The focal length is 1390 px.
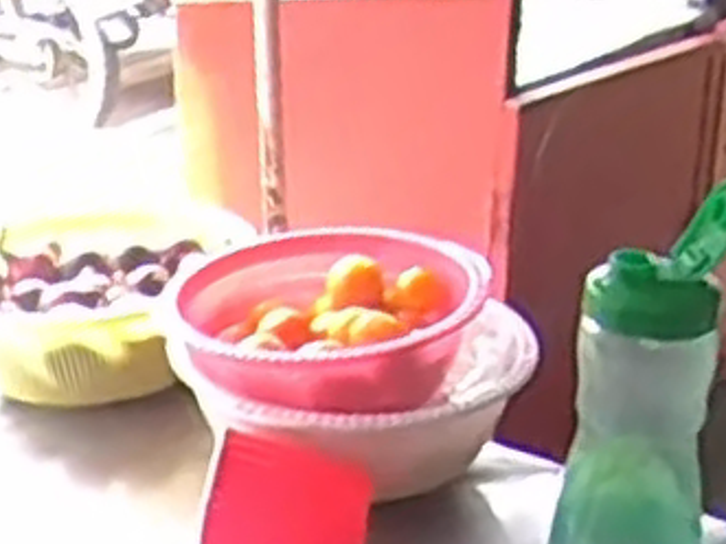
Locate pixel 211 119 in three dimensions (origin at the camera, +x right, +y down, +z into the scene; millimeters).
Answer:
(-225, -227, 2052)

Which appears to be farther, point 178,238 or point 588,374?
point 178,238

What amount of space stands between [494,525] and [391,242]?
230 mm

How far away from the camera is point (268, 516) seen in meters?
0.93

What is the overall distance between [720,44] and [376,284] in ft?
4.12

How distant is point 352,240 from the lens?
1.11 m

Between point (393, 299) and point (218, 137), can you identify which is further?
point (218, 137)

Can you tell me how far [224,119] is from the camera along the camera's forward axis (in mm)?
2033

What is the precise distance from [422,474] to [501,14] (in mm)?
897

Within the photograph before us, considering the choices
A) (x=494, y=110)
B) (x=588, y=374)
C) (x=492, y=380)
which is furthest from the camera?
(x=494, y=110)

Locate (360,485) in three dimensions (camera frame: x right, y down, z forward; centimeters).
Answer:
(-0.2, 14.6, 95.4)

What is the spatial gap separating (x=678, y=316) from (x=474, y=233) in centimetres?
109.5

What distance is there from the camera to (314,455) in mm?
931

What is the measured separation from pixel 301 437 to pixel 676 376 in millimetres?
280

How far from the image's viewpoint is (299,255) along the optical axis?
1.11 m

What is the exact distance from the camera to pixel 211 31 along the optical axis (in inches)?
78.43

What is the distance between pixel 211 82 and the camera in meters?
2.03

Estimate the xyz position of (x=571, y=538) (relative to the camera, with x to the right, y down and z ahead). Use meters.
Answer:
(0.126, 0.162, 0.864)

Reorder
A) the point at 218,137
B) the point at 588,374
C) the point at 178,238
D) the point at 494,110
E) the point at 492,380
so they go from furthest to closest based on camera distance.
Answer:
1. the point at 218,137
2. the point at 494,110
3. the point at 178,238
4. the point at 492,380
5. the point at 588,374

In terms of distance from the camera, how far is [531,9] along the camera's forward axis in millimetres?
2572

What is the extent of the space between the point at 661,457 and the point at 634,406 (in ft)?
0.17

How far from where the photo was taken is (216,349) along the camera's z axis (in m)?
1.00

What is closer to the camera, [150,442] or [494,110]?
[150,442]
